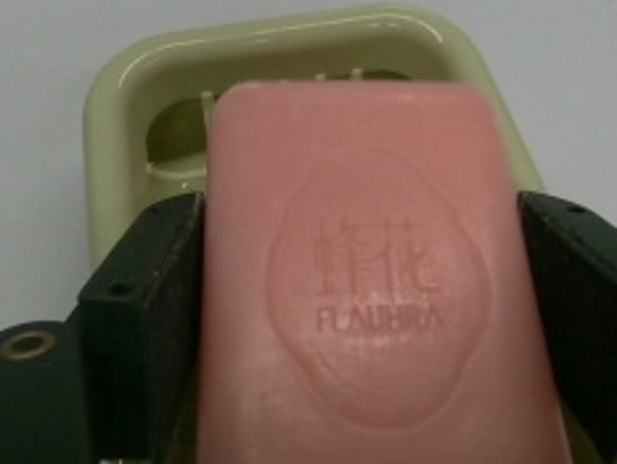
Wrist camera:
In the actual world, the pink soap bar seen at 361,282 is how far from pixel 552,176? [inches] A rough figure will do. Answer: around 4 inches
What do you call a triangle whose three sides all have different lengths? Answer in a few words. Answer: A scalene triangle
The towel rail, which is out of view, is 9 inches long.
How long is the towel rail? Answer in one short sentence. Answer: The towel rail is 9 inches long.
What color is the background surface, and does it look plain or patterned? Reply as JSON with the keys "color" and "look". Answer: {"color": "light gray", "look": "plain"}
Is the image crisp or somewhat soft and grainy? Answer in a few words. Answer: Somewhat soft and grainy
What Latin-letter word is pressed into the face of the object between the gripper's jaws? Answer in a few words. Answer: FLAUHIRA
